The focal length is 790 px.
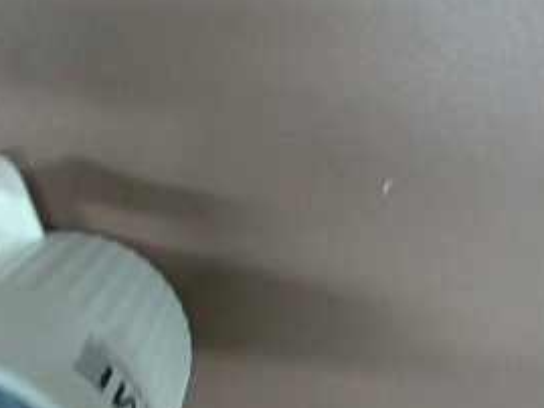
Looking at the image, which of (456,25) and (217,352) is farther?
(217,352)

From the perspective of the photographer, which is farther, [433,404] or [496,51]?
[433,404]

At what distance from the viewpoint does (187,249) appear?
9.54 inches

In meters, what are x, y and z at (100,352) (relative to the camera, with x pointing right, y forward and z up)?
(-0.037, 0.168, -0.032)

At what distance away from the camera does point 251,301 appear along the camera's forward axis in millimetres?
245

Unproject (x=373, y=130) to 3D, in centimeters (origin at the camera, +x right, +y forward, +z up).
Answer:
(2.9, 23.0, 2.2)

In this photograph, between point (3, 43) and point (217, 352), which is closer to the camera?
point (3, 43)

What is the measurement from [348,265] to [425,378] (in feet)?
0.144

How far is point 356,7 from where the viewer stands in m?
0.221

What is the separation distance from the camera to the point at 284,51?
22.5 cm

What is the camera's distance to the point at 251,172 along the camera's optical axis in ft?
0.771

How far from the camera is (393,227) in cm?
23.7

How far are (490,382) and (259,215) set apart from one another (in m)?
0.088

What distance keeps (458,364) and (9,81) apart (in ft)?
0.533

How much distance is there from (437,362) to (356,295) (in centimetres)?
3.3

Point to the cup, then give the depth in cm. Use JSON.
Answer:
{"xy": [73, 320], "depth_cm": 17.3}

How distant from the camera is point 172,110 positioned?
0.760 ft

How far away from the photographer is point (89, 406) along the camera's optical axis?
0.148 meters
